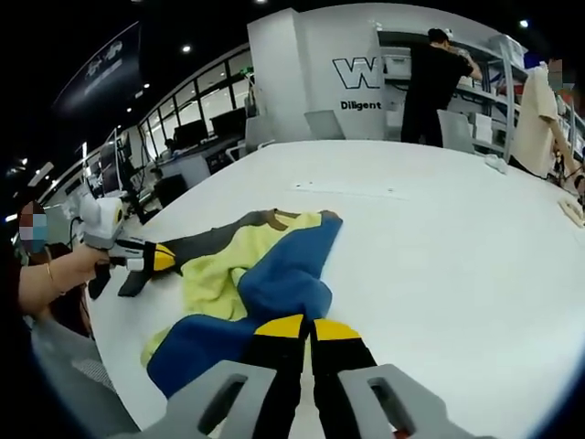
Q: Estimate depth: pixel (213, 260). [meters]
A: 0.252m.
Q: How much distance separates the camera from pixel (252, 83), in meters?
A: 1.922m.
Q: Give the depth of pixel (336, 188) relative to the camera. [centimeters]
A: 44.7cm.
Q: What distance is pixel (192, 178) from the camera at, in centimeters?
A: 202.9cm.
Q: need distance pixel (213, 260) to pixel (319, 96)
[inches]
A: 102.4in.
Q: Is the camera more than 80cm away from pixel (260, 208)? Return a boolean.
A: False
